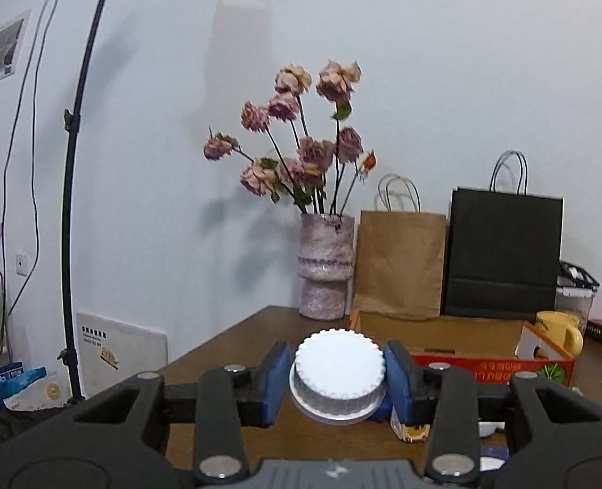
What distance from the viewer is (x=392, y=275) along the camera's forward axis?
0.893 m

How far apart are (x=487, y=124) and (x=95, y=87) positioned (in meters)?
1.272

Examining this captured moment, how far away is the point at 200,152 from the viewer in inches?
43.12

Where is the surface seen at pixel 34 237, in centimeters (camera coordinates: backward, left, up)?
(-133.3, 107.1, 3.4)

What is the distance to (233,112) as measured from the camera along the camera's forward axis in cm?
106.1

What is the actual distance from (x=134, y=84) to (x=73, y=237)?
0.570 m

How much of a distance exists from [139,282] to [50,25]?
1238 mm

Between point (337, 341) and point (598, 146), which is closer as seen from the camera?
point (337, 341)

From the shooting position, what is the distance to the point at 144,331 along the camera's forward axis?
1.183m

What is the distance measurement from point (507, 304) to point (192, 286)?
842mm

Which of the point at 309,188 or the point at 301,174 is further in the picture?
the point at 309,188

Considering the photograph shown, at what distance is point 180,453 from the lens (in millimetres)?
347

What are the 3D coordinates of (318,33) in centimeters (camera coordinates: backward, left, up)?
(-98.1, -3.8, 57.6)

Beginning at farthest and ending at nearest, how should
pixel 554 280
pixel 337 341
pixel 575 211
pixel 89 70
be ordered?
1. pixel 89 70
2. pixel 575 211
3. pixel 554 280
4. pixel 337 341

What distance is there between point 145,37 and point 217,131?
0.491 metres

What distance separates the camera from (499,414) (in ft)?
0.297

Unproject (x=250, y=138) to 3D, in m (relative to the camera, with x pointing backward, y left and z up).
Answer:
(-1.044, 0.138, 0.286)

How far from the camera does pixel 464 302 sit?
80.6 centimetres

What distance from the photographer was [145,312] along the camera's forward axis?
46.62 inches

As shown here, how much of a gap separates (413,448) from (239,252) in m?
0.782

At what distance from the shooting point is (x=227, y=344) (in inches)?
27.29

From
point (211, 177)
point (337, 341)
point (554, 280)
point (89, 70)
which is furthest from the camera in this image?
point (89, 70)

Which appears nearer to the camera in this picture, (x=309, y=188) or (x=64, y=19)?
(x=309, y=188)
